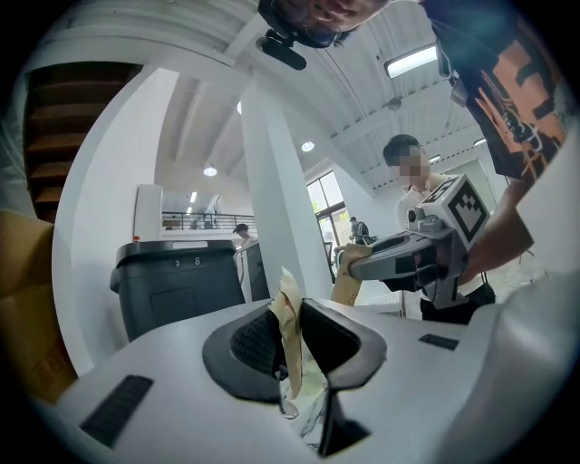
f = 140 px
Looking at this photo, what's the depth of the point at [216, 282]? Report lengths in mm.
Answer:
519 mm
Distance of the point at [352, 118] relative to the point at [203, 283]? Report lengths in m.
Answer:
2.621 m
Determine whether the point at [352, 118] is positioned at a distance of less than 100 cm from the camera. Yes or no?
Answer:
no
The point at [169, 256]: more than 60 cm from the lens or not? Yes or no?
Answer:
no
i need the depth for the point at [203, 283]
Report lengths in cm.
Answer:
46.9 cm
